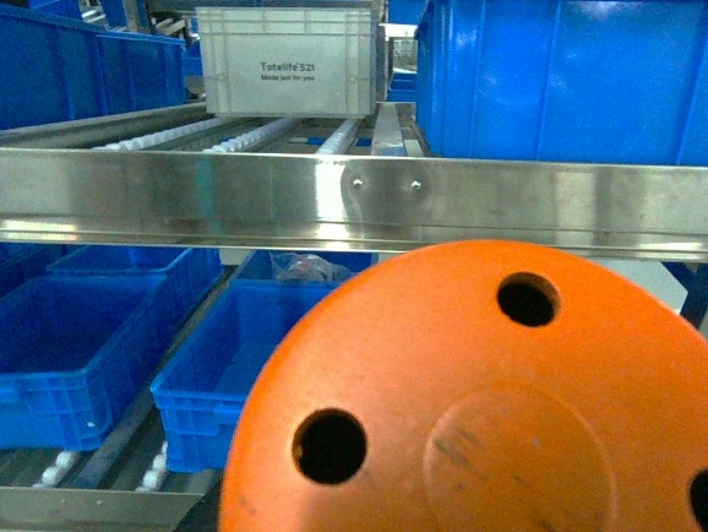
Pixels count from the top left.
> Checking: how far is the orange cap located at (499,419) from my camera right now?
Options: 6.8 cm | 11.0 cm | 17.9 cm | 29.1 cm
6.8 cm
> The spot at (336,72) is further than the spot at (468,31) by how much?
Options: 34.2 cm | 118.2 cm | 63.6 cm
63.6 cm
> What's the camera's distance to the spot at (550,80)?
Options: 104.9 cm | 68.0 cm | 28.6 cm | 44.1 cm
44.1 cm
> Quick one: depth of the spot at (499,248)?
Options: 4.4 cm | 2.2 cm | 8.8 cm
8.8 cm
> Camera distance of the spot at (495,354)?
Options: 4.2 cm | 7.3 cm
7.3 cm
